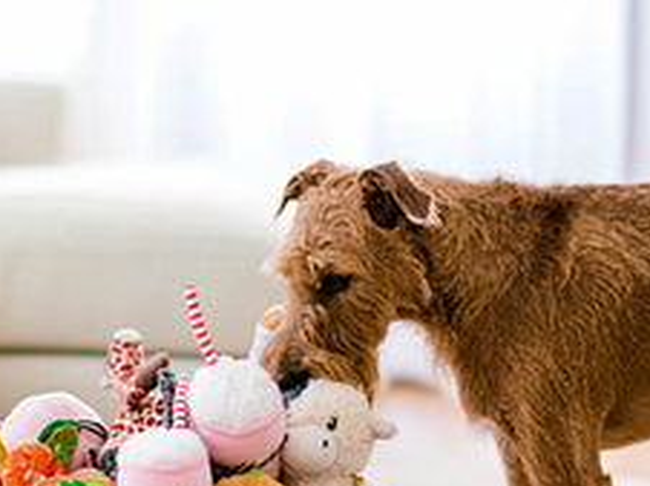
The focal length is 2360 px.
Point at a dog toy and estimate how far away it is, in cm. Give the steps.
Location: (234, 406)
Edge pixels: (185, 289), (271, 475)
Apparent size = √((271 - 185)² + (475 - 289)²) = 205 px
Actual size ≈ 17.2 cm
Distance from the camera = focal length × actual size / apparent size = 2360 × 17.2 / 205 = 198.0 cm
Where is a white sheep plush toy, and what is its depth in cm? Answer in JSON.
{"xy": [329, 441], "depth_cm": 200.8}
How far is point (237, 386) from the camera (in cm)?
197.2
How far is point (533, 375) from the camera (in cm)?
206.1
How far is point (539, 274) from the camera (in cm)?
206.8
